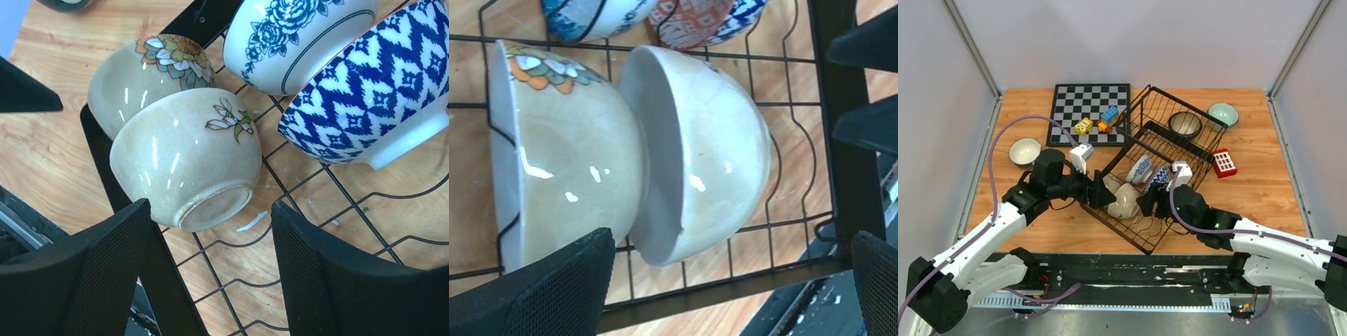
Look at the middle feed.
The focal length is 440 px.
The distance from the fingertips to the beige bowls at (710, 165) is 5 cm.
